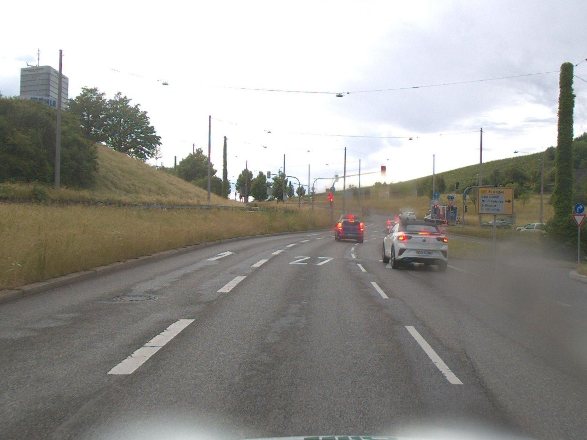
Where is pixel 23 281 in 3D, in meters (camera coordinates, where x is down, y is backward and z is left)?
(1.07, -11.03, 4.91)

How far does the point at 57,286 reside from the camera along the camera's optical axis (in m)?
11.8

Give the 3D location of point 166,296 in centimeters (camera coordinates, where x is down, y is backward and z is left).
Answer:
(138, -1133, 239)

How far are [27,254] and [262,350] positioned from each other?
21.7 ft

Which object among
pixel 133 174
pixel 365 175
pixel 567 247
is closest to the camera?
pixel 567 247

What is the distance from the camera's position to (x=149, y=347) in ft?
22.7

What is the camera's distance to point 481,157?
70.6m

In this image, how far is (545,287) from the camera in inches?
591

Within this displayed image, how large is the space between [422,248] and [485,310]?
7768 mm

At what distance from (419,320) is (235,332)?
9.69 feet

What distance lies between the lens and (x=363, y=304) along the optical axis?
1055 centimetres

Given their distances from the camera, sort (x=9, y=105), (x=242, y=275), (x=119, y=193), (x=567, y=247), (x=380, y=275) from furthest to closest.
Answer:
(x=119, y=193) > (x=9, y=105) > (x=567, y=247) > (x=380, y=275) > (x=242, y=275)

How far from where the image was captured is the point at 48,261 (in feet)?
40.4

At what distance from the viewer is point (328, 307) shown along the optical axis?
33.5 ft

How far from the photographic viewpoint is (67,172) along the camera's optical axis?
49.5 metres

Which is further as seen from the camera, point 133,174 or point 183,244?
point 133,174

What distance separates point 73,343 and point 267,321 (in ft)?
9.28

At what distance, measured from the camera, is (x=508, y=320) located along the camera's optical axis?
9428 mm

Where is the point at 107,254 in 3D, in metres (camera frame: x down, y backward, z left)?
(0.84, -15.44, 4.77)

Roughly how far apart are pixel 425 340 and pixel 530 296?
615cm

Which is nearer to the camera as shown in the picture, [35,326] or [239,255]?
[35,326]

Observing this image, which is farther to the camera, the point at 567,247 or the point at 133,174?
the point at 133,174

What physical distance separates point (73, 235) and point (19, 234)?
183cm
